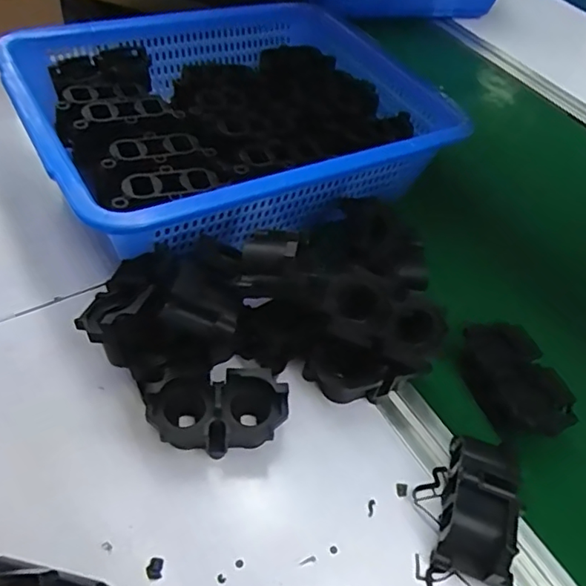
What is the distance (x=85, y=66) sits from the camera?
546 mm

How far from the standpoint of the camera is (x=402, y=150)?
50.4 cm

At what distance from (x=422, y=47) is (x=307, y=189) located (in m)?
0.656

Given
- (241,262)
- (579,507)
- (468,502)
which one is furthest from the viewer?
(579,507)

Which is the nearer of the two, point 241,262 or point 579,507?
point 241,262

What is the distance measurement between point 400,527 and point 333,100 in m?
0.407

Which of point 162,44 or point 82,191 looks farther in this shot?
point 162,44

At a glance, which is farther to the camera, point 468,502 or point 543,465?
point 543,465

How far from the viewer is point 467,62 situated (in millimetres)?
993

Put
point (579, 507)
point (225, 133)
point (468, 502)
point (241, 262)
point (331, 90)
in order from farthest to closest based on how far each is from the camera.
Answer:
point (579, 507), point (331, 90), point (225, 133), point (241, 262), point (468, 502)

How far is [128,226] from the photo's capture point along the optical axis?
0.383 meters

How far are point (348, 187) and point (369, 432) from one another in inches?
8.86

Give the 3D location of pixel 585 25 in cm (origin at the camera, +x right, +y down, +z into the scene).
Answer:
(52.0, -47.6, 96.8)

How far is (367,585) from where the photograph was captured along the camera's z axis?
1.212ft

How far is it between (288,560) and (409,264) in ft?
0.891

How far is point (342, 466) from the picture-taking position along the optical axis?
0.417 m

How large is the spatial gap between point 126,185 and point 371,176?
227 millimetres

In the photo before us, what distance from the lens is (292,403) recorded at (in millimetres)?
445

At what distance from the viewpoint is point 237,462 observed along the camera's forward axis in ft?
1.370

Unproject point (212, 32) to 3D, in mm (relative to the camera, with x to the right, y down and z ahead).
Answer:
(-92, -298, 623)

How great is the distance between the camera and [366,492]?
0.406 m

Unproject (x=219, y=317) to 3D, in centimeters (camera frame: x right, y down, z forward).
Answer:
(-4.9, 1.7, 37.5)

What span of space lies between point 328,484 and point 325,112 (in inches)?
13.85
